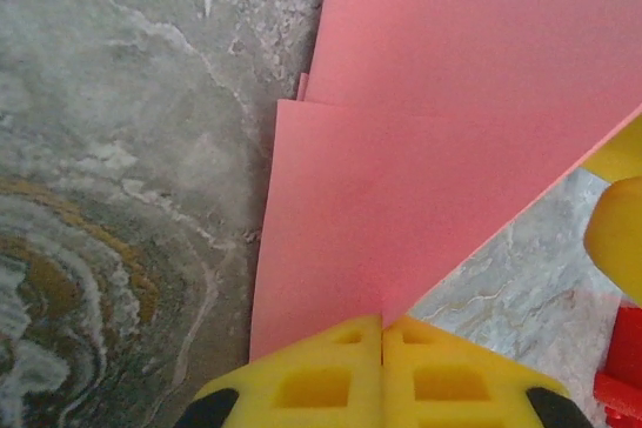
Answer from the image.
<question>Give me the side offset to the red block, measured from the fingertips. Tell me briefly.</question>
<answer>145 millimetres right, approximately.</answer>
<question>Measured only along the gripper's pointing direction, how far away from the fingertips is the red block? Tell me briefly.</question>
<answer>Something like 109 millimetres.</answer>
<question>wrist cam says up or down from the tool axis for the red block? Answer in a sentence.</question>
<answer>Head down to aim at the red block.</answer>
